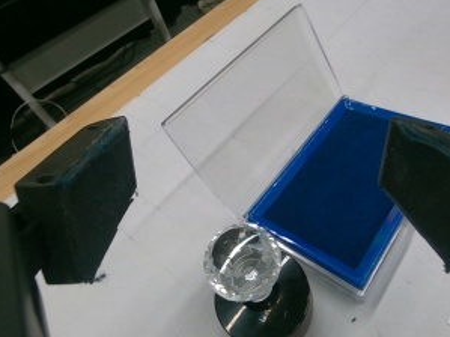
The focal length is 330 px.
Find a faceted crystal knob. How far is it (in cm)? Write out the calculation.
Pixel: (241, 262)
Opposite edges: (203, 263), (280, 263)
Size in pixels = 280 − 203 = 77 px
Actual size ≈ 3.3 cm
Distance = focal length × actual size / size in pixels = 330 × 3.3 / 77 = 14.1 cm
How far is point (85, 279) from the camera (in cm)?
7.4
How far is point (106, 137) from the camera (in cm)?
8.6
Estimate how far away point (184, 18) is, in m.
2.114
